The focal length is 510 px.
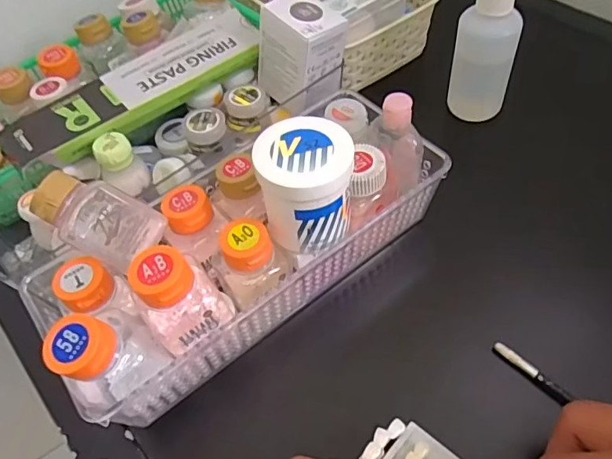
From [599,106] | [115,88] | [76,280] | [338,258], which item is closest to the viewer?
[76,280]

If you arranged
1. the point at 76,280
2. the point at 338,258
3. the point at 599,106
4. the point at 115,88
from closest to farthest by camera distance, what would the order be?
the point at 76,280, the point at 338,258, the point at 115,88, the point at 599,106

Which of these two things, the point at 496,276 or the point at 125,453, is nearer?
the point at 125,453

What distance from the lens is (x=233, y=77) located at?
42.2 centimetres

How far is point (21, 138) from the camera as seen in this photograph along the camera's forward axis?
1.166 feet

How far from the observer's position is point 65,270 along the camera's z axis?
29.7 centimetres

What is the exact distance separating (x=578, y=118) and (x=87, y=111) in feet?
1.456

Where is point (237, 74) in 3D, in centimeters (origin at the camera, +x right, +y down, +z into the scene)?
(-5.7, -12.9, 42.4)

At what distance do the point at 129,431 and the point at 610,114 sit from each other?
491mm

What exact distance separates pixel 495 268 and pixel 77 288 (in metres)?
0.394

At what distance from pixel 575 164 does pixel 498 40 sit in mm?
180

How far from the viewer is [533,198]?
1.667ft

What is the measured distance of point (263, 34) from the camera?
0.393 meters

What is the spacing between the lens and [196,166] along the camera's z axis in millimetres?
374

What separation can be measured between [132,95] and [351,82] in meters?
0.195

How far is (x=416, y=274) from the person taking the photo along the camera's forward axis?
1.727ft

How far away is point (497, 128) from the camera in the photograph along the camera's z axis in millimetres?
517

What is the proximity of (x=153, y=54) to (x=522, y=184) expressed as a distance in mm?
369

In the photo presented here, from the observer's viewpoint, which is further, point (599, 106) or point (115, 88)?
point (599, 106)

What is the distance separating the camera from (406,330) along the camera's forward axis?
20.25 inches

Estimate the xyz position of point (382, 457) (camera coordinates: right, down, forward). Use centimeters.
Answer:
(4.3, 12.8, 28.4)

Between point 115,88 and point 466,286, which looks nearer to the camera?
point 115,88

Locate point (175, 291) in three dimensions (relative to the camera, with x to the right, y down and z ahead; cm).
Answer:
(-6.7, 3.2, 26.0)
